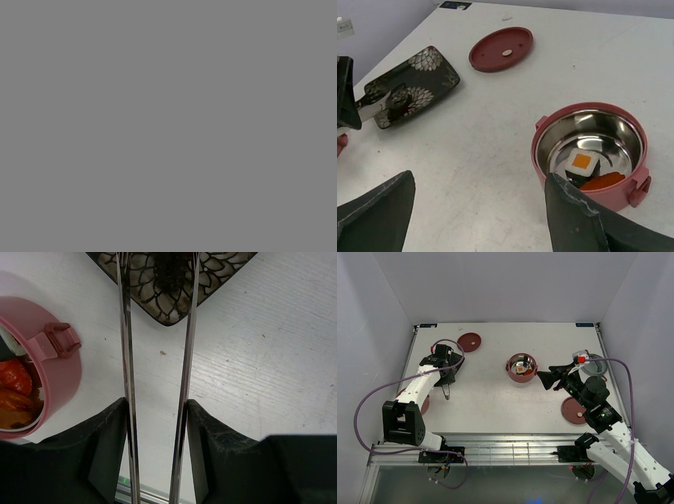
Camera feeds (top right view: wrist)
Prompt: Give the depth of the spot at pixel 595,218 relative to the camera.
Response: Around 9.2 centimeters

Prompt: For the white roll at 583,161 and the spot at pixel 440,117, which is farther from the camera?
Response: The spot at pixel 440,117

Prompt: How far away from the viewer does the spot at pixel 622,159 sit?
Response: Around 44.5 centimeters

